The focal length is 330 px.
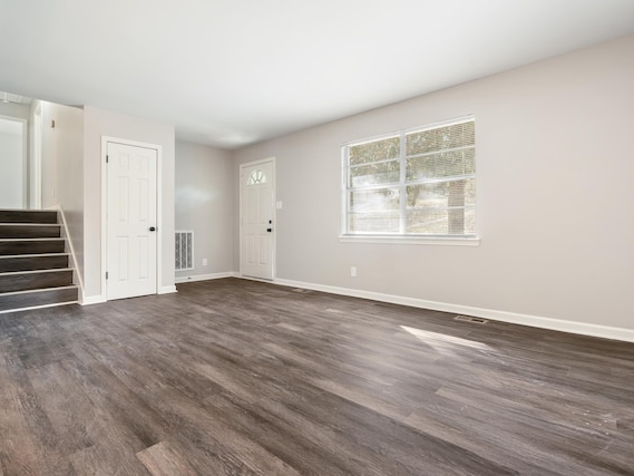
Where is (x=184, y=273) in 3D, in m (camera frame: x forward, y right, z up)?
(6.15, -2.44, -0.66)

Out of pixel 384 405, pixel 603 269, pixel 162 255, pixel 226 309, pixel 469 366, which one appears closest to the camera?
pixel 384 405

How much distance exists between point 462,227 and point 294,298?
7.75ft

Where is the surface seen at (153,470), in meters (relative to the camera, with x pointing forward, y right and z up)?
(1.30, -0.63, -0.90)

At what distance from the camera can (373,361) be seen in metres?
2.40

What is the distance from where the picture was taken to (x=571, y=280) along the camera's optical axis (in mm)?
3002

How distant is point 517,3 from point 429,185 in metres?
1.92

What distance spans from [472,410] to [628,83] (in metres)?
3.04

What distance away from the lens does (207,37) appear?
2.78 metres

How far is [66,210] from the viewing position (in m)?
4.99

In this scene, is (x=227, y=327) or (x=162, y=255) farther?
(x=162, y=255)

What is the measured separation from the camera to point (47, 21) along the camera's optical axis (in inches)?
102

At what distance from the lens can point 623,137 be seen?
2762 mm

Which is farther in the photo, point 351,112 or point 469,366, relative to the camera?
point 351,112

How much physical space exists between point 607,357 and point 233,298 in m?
4.01

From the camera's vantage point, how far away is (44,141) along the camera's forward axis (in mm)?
6196

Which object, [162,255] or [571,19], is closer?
[571,19]

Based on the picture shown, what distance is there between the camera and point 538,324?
3174 millimetres

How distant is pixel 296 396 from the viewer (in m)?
1.89

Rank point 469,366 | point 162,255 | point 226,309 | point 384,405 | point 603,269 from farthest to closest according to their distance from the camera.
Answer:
point 162,255, point 226,309, point 603,269, point 469,366, point 384,405

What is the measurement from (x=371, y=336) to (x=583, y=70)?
306 centimetres

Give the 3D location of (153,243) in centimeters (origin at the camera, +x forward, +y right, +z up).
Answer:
(497, -243, -9)

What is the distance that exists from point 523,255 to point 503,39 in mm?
1981
